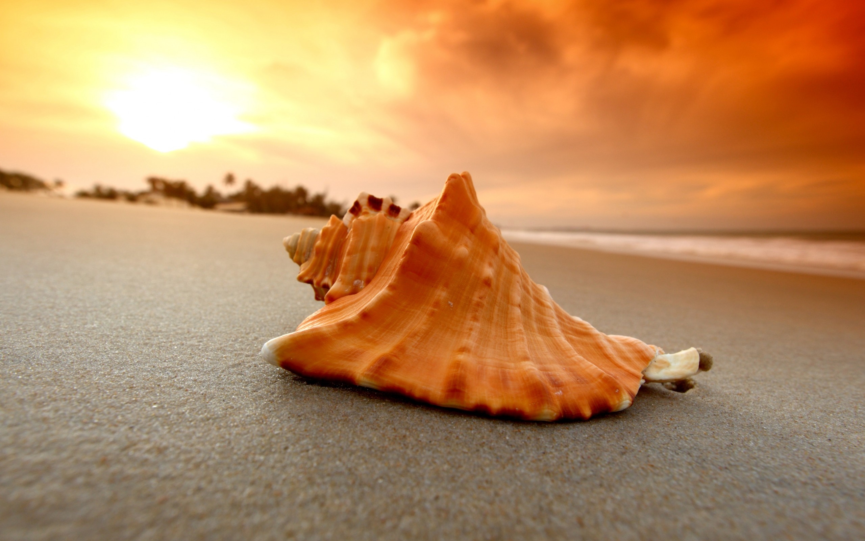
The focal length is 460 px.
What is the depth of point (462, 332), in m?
0.13
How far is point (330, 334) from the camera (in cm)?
12.7
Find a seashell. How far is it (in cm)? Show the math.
Position in the image: (455, 319)
Edge pixels: (289, 253), (683, 384)
Size in pixels = sqrt((683 - 289)**2 + (384 - 253)**2) = 415 px
Real size ~ 12.0 cm
Depth = focal length * real size / size in pixels = 460 * 12.0 / 415 = 13.3 cm
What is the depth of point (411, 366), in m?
0.12
